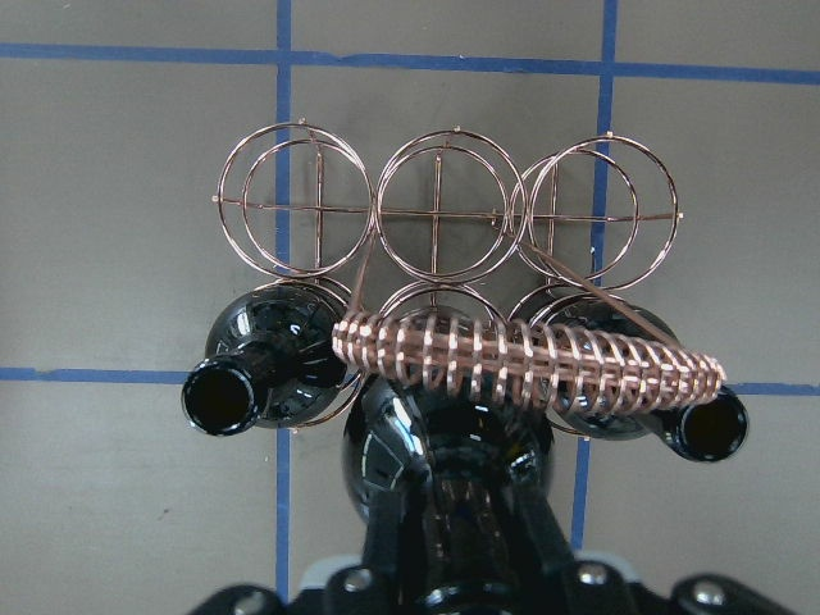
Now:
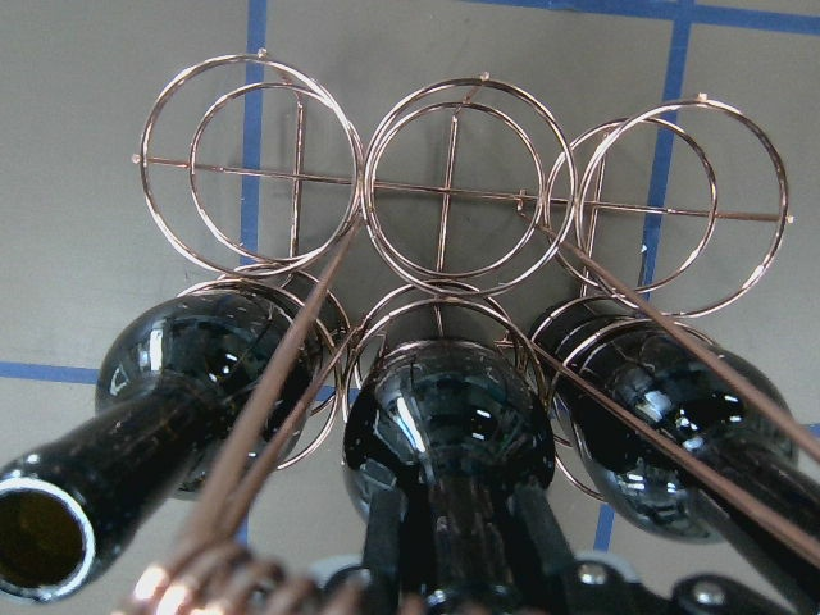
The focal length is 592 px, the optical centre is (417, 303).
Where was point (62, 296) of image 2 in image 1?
[135, 313]
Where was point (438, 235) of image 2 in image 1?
[431, 247]
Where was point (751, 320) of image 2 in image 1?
[682, 302]
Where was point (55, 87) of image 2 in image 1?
[129, 150]
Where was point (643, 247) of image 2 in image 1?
[592, 249]
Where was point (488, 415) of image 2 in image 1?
moved
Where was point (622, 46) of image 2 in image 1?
[562, 97]
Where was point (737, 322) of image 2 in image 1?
[671, 303]
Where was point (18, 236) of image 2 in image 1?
[100, 267]
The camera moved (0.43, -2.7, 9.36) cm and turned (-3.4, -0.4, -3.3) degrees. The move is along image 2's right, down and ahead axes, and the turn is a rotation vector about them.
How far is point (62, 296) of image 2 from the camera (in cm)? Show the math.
Match in image 1: (135, 313)
Lens distortion: small
With the camera's turn undone = (135, 313) rotated by (3.4, 0.4, 3.3) degrees = (141, 262)
Disparity in x = 141 - 62 = 79 px
Pixels from centre = 141 - 417 = -276 px
Depth = (focal length * move right - pixels from centre * move ahead) / disparity = (592 * 0.43 - (-276) * 9.36) / 79 = (254.56 - (-2583.36)) / 79 = 2837.92 / 79 = 35.9 cm
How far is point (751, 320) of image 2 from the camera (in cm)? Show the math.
Match in image 1: (682, 302)
Lens distortion: small
With the camera's turn undone = (682, 302) rotated by (3.4, 0.4, 3.3) degrees = (688, 282)
Disparity in x = 688 - 751 = -63 px
Pixels from centre = 688 - 417 = 271 px
Depth = (focal length * move right - pixels from centre * move ahead) / disparity = (592 * 0.43 - 271 * 9.36) / (-63) = (254.56 - 2536.56) / (-63) = -2282 / (-63) = 36.2 cm
